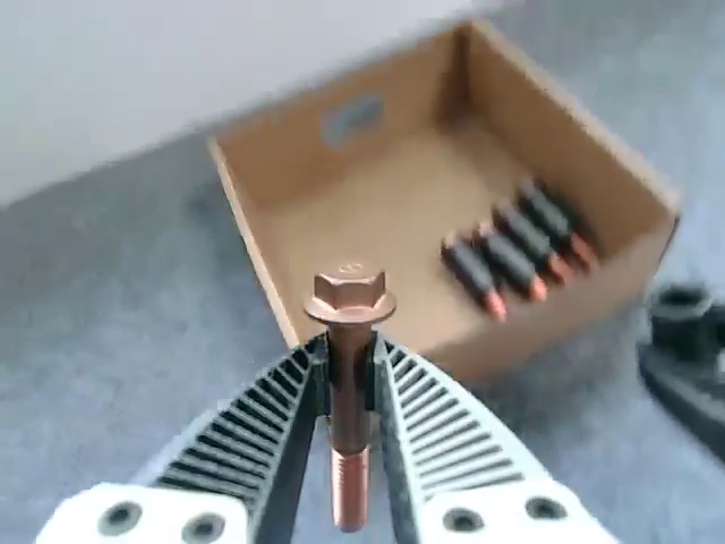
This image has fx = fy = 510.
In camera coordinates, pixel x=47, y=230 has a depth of 16.0 inches.
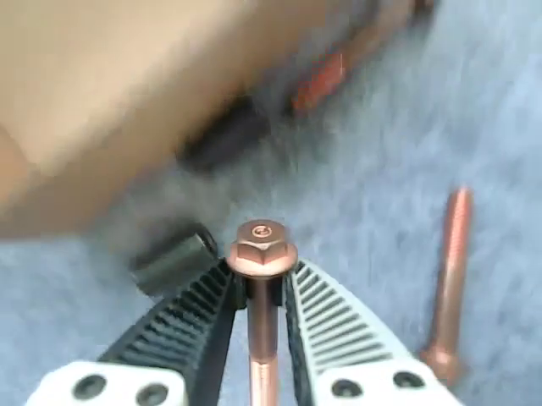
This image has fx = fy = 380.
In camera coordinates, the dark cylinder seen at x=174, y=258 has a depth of 6.4 inches.
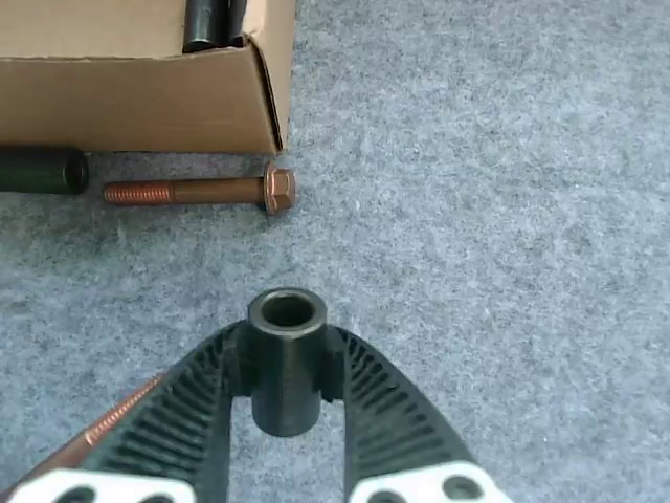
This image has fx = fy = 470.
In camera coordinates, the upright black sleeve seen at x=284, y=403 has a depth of 4.6 inches.
